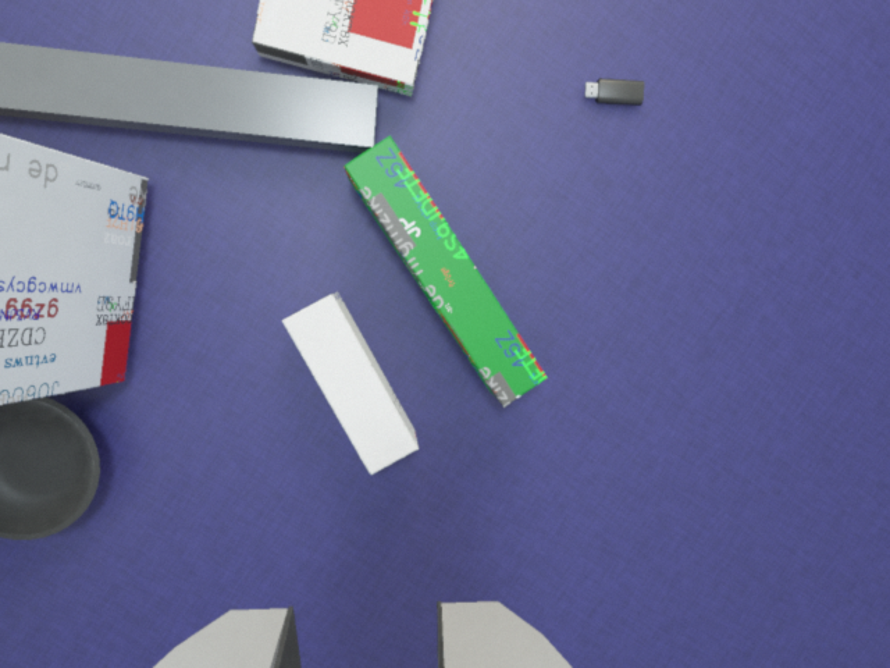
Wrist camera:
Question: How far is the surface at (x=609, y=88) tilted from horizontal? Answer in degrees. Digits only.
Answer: 2

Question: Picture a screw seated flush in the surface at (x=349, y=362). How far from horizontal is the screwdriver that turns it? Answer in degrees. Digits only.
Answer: 90

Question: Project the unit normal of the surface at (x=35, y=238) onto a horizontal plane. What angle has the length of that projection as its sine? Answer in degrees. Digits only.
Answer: 75

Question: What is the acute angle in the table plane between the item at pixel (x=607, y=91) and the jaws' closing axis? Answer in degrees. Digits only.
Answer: 2

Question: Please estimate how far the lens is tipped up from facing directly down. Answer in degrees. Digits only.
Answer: 8

